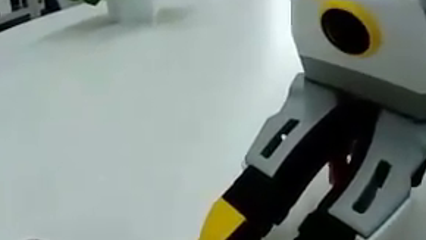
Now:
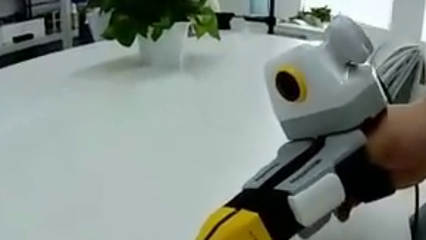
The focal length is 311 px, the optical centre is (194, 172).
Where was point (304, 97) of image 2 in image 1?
moved
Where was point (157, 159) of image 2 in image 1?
[134, 116]
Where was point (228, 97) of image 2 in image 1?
[210, 44]
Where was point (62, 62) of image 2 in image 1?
[26, 31]
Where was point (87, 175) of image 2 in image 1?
[49, 145]
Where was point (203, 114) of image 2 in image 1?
[183, 62]
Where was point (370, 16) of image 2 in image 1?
out of view
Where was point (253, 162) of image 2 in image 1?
[250, 110]
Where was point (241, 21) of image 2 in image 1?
out of view
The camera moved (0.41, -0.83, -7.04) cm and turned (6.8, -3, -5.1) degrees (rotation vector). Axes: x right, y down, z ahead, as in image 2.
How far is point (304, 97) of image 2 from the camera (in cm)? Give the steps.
In image 1: it moved, so can't triangulate
Depth ≈ 19.7 cm
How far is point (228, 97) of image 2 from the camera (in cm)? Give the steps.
In image 1: (210, 44)
Lens distortion: too large to triangulate
Depth ≈ 60.0 cm
